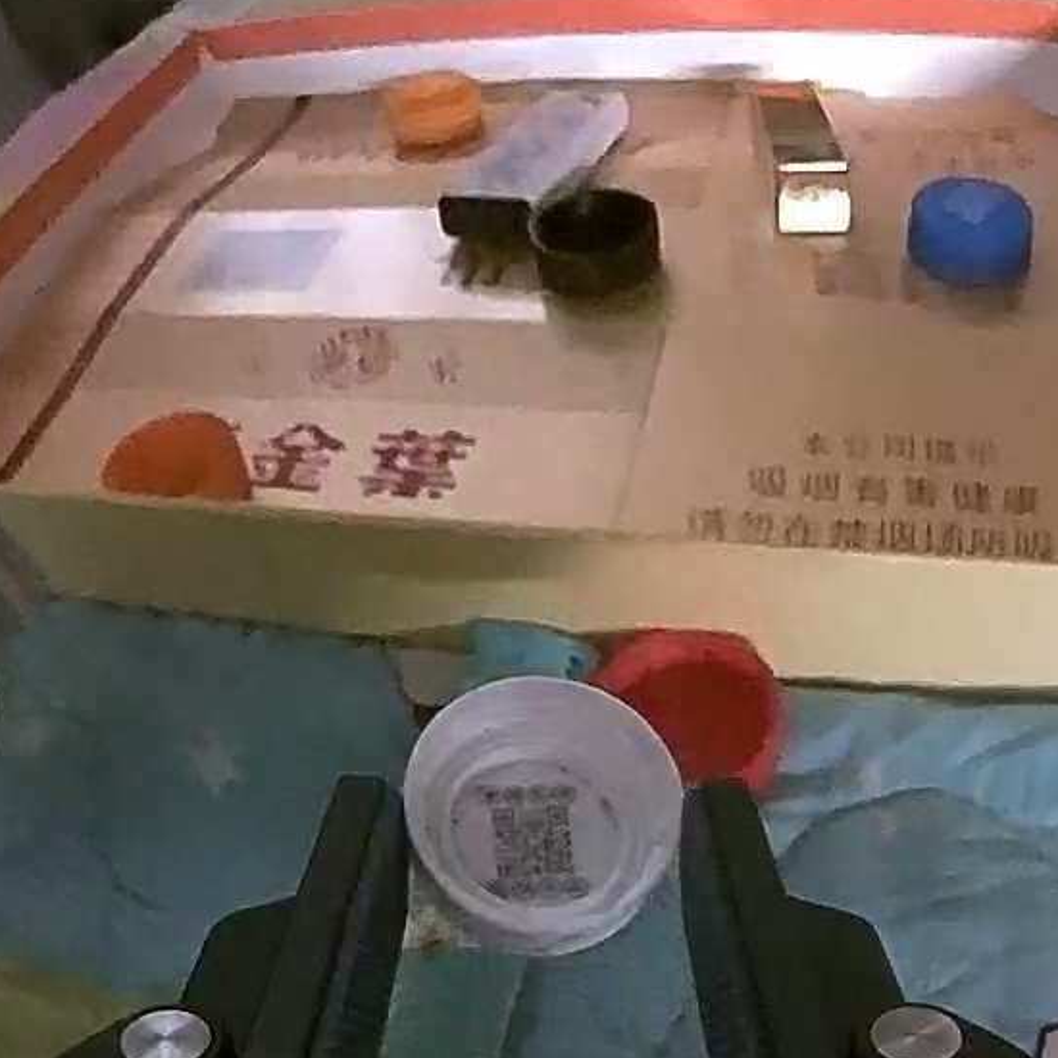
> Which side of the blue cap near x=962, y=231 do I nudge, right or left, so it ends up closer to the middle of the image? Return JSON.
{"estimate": "right"}
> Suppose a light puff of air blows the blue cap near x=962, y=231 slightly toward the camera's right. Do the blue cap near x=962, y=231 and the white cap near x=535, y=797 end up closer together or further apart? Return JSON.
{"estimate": "further apart"}
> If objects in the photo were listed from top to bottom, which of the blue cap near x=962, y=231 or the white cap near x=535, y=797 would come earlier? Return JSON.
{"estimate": "the blue cap"}
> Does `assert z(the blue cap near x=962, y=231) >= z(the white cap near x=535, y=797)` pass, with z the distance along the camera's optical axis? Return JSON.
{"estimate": "yes"}
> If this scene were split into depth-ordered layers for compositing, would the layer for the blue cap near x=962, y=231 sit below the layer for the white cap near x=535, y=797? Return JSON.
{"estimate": "yes"}
